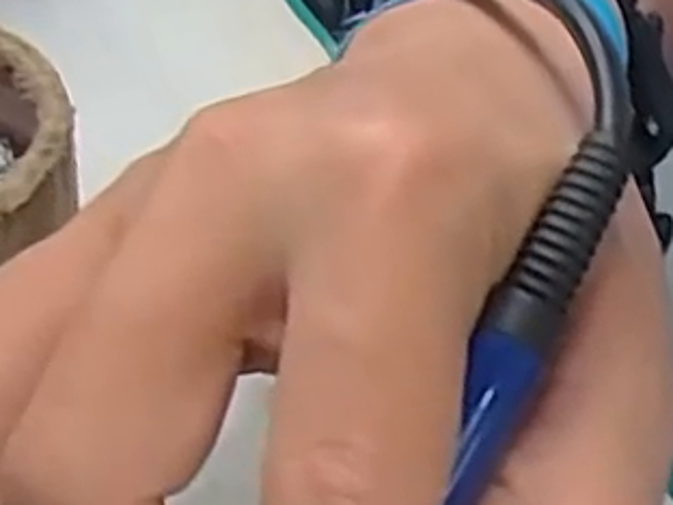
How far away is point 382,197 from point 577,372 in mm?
43

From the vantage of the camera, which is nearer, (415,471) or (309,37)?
(415,471)

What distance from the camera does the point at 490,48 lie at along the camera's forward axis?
0.708 ft

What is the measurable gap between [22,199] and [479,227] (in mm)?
145

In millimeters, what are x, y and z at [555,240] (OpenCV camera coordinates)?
(30, -2, 171)

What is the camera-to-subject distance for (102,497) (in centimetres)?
15.3

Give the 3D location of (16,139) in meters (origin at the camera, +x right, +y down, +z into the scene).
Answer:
(-0.088, -0.031, 0.337)

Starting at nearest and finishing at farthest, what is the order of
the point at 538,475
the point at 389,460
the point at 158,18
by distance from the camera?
the point at 389,460 → the point at 538,475 → the point at 158,18

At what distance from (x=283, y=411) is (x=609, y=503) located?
0.047 m

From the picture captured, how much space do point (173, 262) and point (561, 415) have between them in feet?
0.188

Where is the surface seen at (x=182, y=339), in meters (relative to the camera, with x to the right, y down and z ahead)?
(-0.020, 0.011, 0.161)

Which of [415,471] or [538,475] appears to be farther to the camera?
[538,475]

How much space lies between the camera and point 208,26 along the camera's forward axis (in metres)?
0.401

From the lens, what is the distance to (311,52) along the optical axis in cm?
40.4

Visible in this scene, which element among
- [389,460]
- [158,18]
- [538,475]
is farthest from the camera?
[158,18]

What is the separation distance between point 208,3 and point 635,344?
25.7 centimetres

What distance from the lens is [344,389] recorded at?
148mm

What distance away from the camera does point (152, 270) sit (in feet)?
0.539

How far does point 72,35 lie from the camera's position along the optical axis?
0.391m

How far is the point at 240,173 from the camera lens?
0.167 meters

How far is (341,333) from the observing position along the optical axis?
15.1 cm

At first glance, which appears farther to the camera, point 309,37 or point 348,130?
point 309,37

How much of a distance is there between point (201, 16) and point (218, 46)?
11mm
